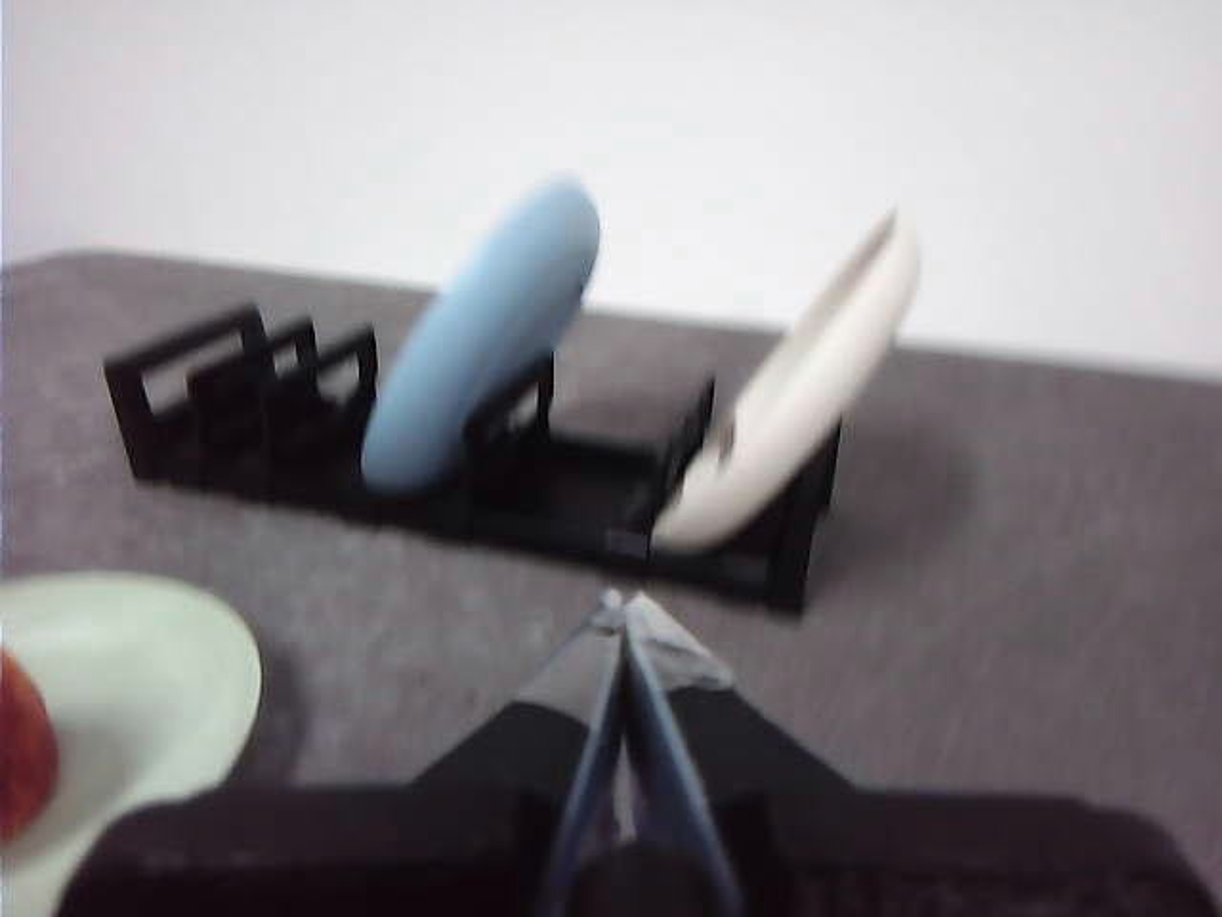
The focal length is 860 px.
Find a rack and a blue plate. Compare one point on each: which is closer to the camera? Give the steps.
Rack: pixel (251, 423), depth ≈ 52.1 cm
Blue plate: pixel (487, 335), depth ≈ 36.9 cm
Comparison: 36.9 < 52.1
Closer to the camera: blue plate
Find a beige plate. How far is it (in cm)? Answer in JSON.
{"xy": [802, 392], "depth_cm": 30.3}
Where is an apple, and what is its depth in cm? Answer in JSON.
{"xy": [21, 747], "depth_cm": 28.2}
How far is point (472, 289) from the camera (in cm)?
35.1
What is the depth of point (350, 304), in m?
0.810
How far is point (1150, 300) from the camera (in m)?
0.690
